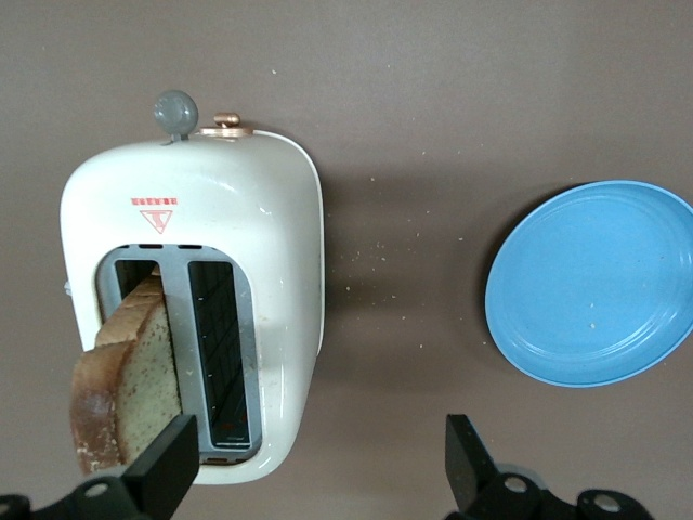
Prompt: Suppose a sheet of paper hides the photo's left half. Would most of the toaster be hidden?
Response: Yes.

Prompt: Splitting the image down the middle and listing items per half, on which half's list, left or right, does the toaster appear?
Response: Left.

